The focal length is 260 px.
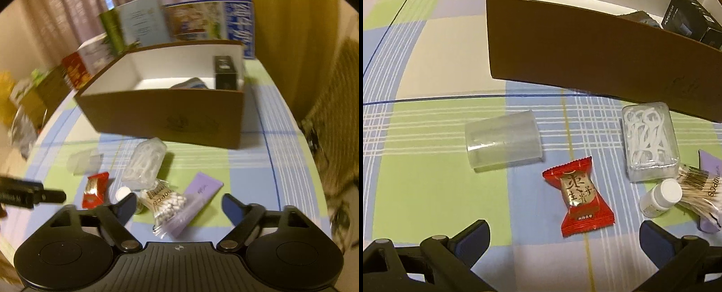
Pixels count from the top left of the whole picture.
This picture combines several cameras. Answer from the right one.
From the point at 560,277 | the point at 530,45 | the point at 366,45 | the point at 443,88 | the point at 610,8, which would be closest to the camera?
the point at 560,277

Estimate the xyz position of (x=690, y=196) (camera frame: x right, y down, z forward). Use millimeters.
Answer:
(149, 51, 231)

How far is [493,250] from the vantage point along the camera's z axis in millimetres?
222

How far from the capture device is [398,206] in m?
0.23

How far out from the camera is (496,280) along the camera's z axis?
20.9 cm

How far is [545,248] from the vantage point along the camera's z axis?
22.7 cm

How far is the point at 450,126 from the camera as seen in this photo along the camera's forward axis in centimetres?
28.2

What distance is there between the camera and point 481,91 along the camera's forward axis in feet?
1.01

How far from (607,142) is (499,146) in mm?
122

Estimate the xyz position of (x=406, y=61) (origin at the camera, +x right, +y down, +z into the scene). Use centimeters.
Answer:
(-19.5, -12.1, 32.3)

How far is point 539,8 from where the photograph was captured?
0.22 m

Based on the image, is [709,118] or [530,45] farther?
[709,118]

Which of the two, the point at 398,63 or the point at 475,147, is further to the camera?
the point at 398,63

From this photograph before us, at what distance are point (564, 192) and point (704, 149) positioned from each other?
0.689 feet

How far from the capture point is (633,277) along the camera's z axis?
0.22 metres

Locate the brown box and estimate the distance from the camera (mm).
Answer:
[606,42], 246 mm

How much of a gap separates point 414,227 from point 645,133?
0.840ft

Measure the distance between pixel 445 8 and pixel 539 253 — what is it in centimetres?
40.9
